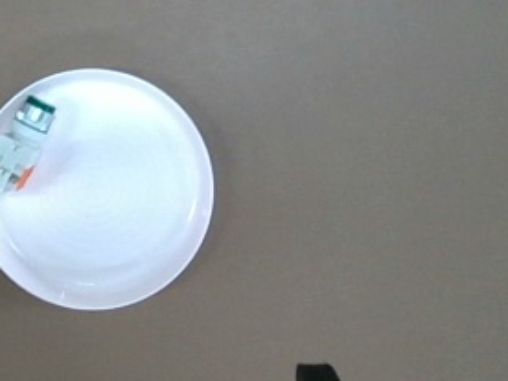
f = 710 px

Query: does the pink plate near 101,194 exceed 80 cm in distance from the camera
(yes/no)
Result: No
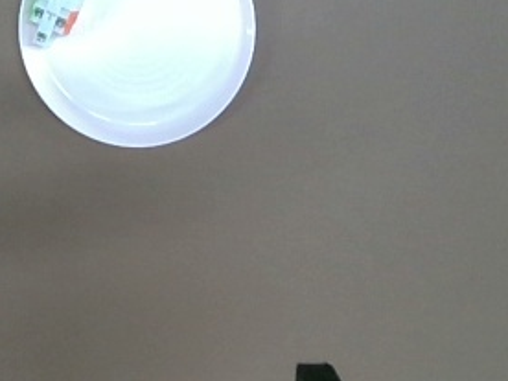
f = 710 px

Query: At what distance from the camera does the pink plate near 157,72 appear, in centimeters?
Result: 56.2 cm
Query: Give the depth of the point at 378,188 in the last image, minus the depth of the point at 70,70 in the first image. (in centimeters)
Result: 8.2 cm
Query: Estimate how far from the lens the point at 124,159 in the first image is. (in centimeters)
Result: 54.5 cm
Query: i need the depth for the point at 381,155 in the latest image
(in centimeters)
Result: 60.6 cm
